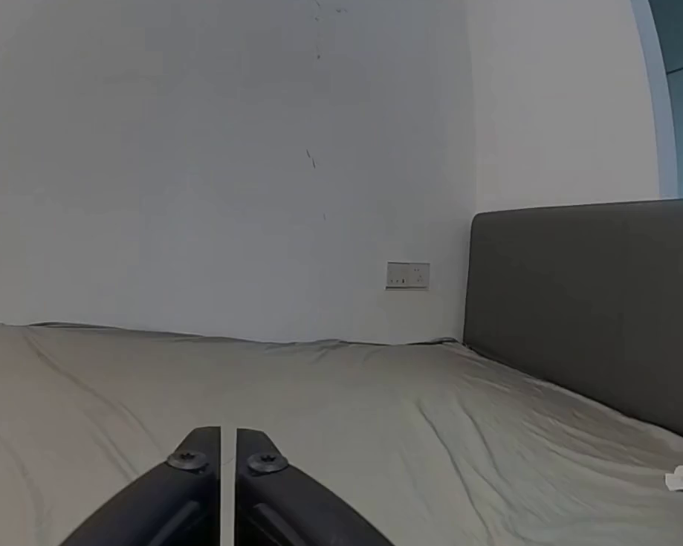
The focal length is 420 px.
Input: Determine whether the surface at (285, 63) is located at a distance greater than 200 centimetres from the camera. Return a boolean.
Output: false
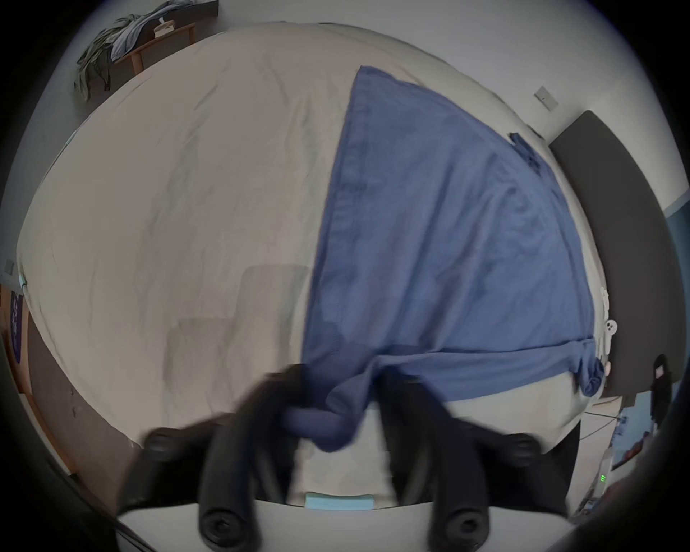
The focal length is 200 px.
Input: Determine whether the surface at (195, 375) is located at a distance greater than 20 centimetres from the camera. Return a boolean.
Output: false
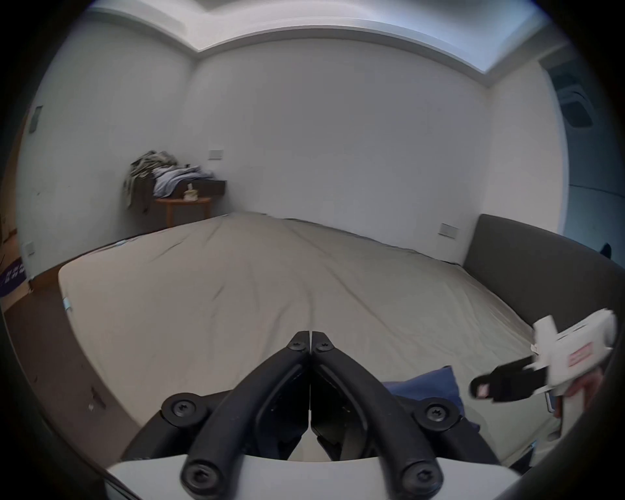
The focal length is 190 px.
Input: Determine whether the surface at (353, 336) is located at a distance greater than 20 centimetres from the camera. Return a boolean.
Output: true
